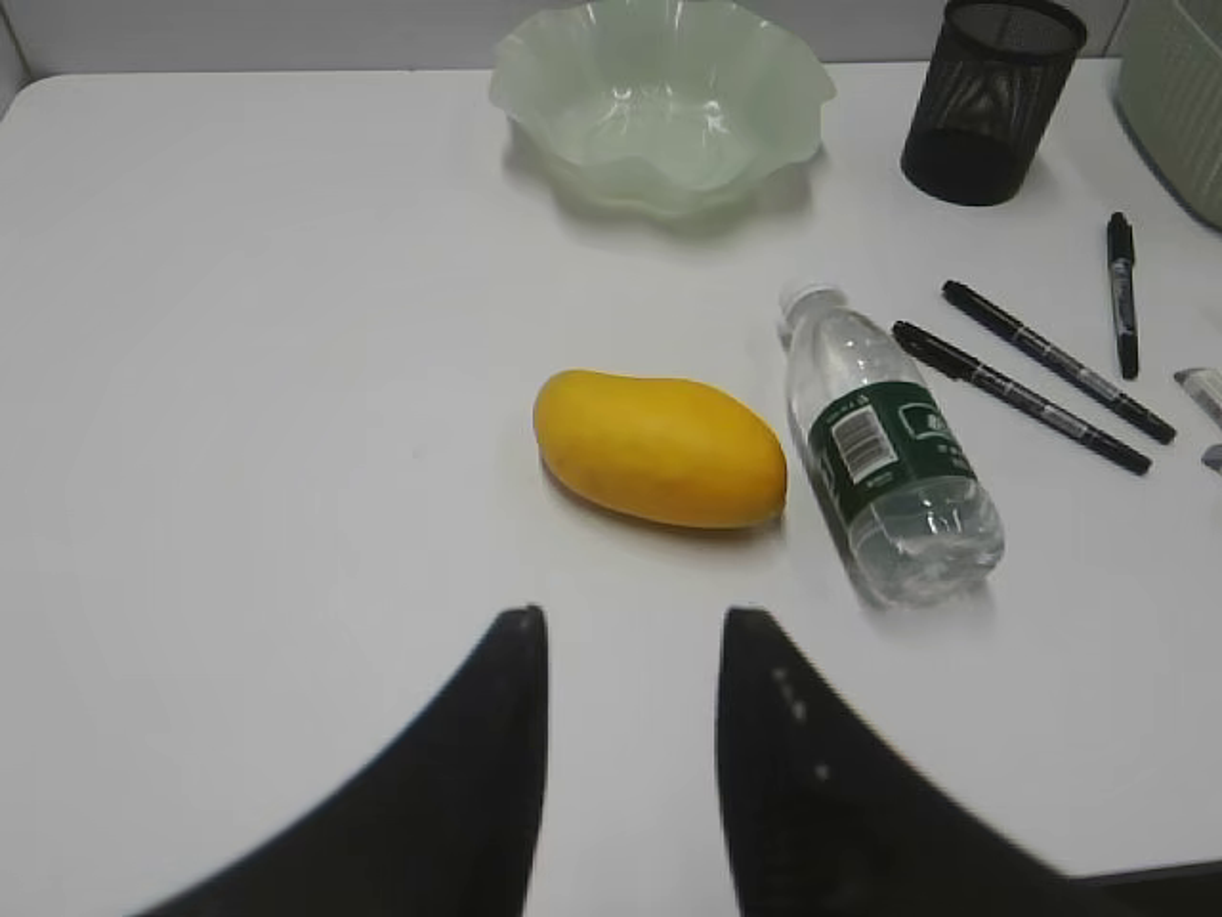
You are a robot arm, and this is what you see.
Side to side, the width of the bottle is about 6.2 cm.
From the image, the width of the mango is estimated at 6.3 cm.
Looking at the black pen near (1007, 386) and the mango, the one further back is the black pen.
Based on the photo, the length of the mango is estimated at 11.0 cm.
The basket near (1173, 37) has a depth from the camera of 60.5 cm.
